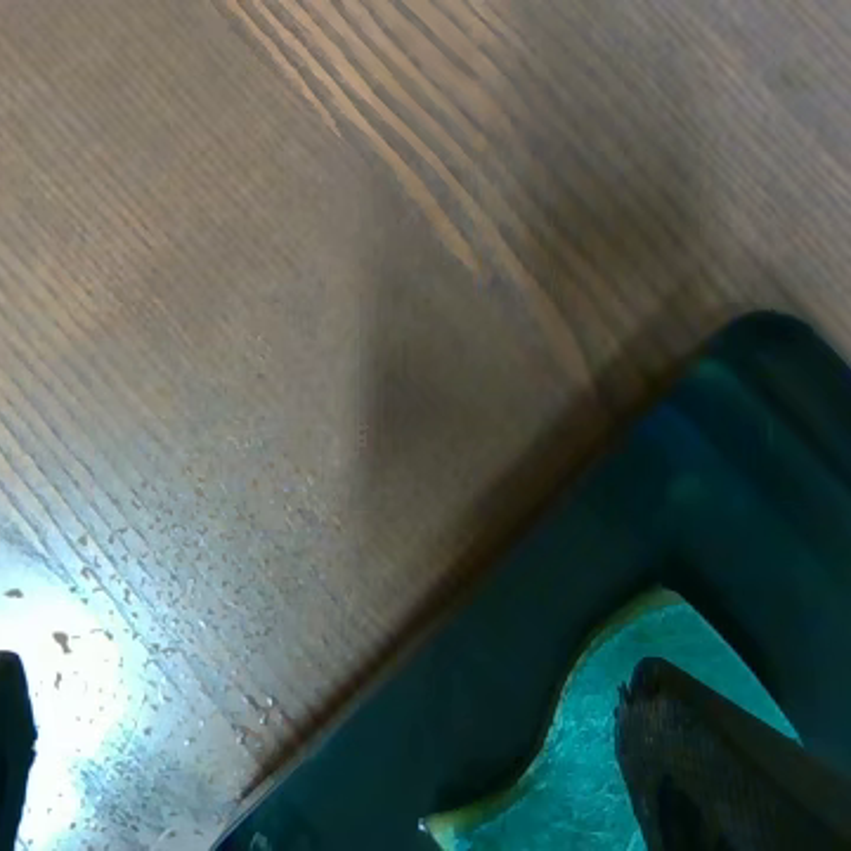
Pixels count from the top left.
If only the left half of the picture were kept, would the green sponge at (575,752) be cropped out? -> yes
Is a small rightward camera yaw a good way to centre the rectangular black tray at (795,473)? -> yes
